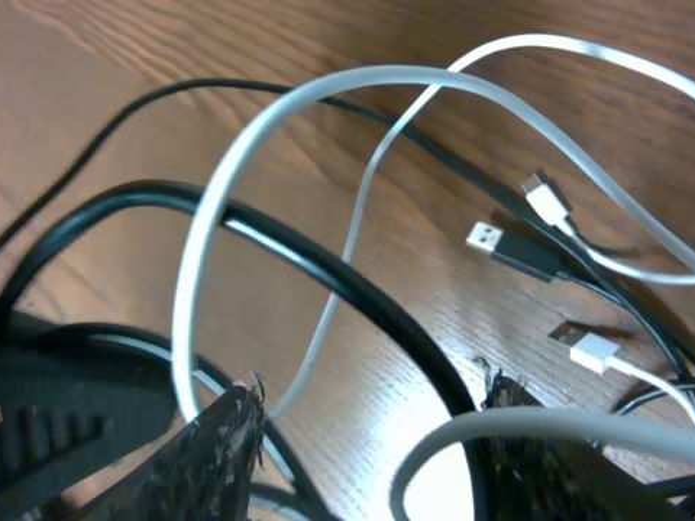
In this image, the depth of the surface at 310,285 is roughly 28.0 centimeters.
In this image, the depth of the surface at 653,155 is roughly 18.3 centimeters.
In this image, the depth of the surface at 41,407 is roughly 10.7 centimeters.
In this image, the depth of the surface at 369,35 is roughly 26.0 centimeters.
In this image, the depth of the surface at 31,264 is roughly 11.3 centimeters.
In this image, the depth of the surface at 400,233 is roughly 24.7 centimeters.
